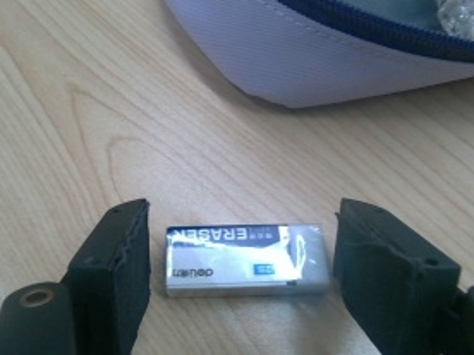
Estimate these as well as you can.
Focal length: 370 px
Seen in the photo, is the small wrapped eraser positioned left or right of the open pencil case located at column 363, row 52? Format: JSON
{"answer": "left"}
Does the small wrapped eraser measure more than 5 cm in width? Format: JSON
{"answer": false}
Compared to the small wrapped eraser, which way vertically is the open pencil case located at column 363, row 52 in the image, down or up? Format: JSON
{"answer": "up"}
